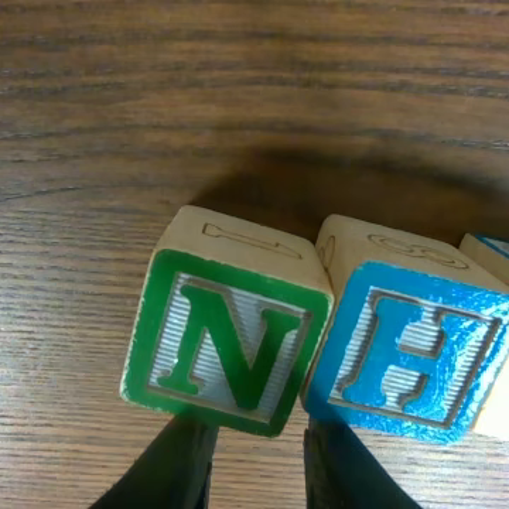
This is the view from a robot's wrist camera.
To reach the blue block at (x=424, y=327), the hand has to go right.
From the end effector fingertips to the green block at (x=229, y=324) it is 0.033 m.
